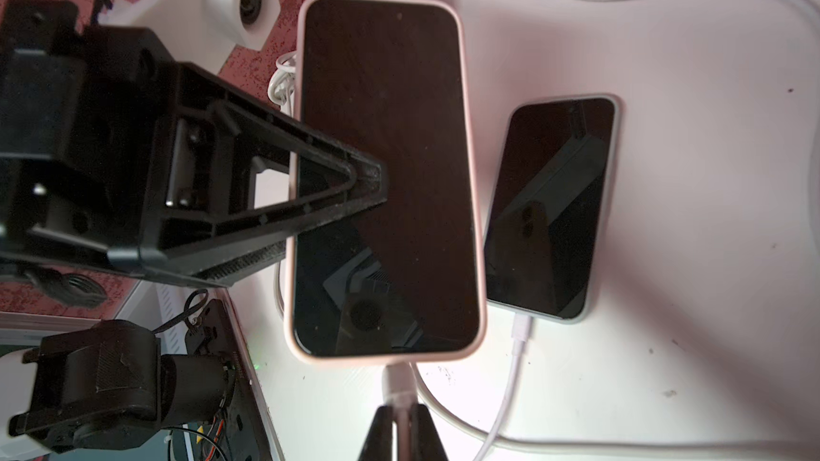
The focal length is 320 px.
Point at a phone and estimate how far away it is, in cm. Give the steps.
Location: (557, 154)
Endpoints: (529, 312), (568, 99)
Apparent size = sqrt((568 - 529)**2 + (312 - 99)**2) = 217 px
Real size ~ 14.8 cm
Depth = focal length * real size / apparent size = 320 * 14.8 / 217 = 21.8 cm
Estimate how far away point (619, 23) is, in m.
0.239
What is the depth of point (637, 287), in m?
0.191
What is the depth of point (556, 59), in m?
0.259
